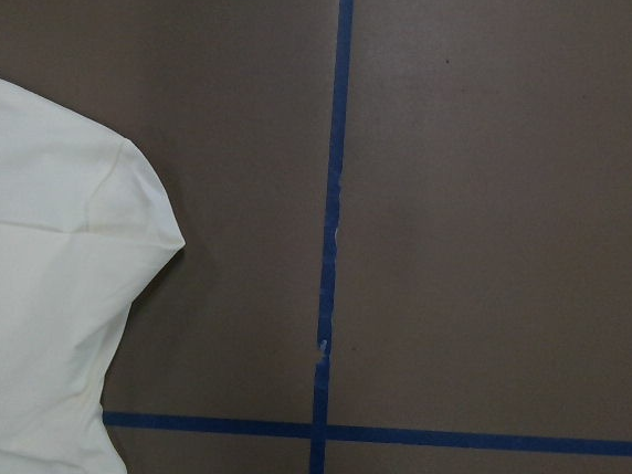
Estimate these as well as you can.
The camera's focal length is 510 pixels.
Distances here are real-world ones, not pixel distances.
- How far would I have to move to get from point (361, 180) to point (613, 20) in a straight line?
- 21.8 cm
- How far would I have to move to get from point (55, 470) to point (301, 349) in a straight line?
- 18.4 cm
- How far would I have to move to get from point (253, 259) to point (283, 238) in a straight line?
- 2.6 cm
